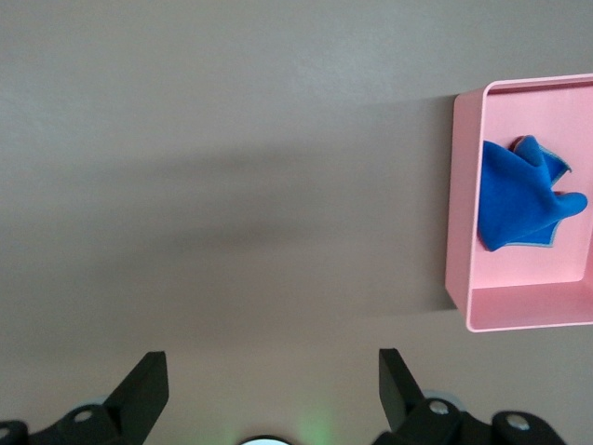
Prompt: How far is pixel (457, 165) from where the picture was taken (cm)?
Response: 49cm or so.

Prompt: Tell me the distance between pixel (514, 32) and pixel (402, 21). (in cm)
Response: Estimated: 15cm.

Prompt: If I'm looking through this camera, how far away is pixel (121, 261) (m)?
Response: 0.56m from the camera.

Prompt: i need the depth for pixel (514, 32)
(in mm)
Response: Maybe 462mm.

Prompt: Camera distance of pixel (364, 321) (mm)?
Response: That's 593mm.

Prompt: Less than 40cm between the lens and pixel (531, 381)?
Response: No

